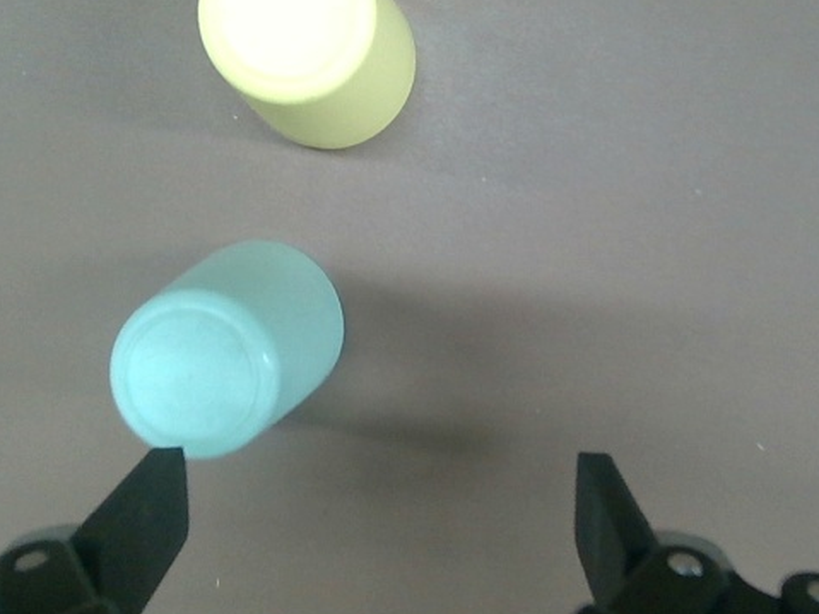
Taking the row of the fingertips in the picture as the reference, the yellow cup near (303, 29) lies above it.
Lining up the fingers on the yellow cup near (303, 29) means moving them 2.8 cm to the left and 11.5 cm up.
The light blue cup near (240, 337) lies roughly 6.9 cm from the fingertips.
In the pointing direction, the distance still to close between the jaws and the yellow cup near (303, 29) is 5.2 cm.
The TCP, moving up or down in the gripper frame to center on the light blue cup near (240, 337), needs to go 2.1 cm up.
